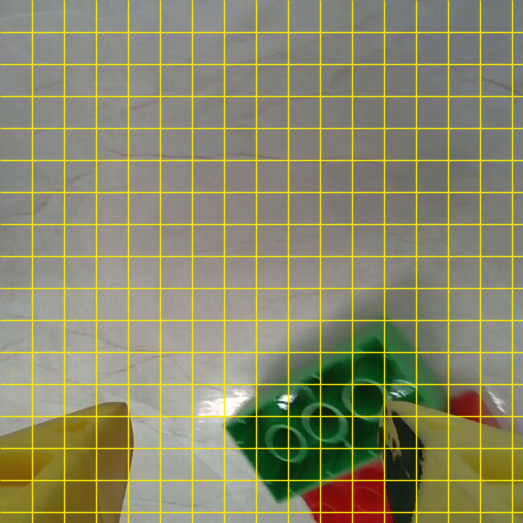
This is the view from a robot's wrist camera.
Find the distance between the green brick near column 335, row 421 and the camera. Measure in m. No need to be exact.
0.13 m

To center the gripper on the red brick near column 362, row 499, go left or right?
right

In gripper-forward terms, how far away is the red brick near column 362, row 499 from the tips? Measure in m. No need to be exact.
0.02 m

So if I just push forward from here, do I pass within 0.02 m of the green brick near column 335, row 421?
nope

